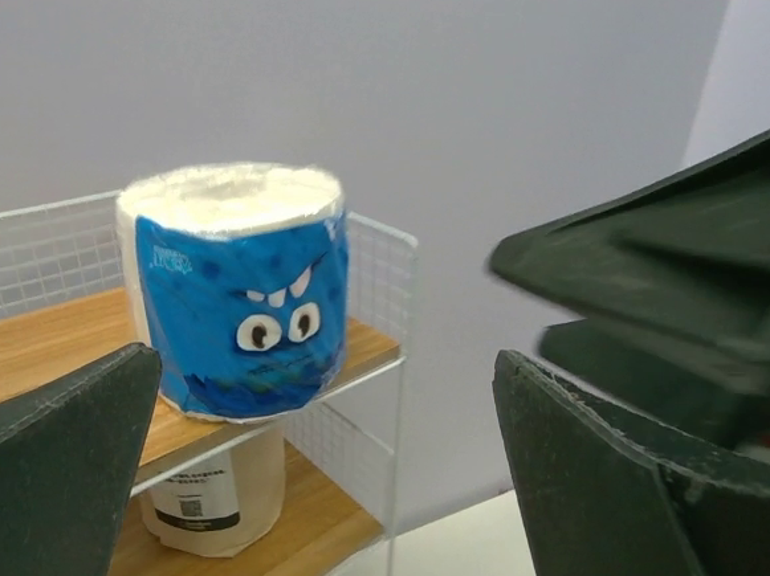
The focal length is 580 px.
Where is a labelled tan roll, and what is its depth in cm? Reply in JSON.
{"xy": [211, 509], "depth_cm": 37.8}
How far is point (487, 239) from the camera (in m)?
0.582
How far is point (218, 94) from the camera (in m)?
0.408
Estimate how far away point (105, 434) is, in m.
0.119
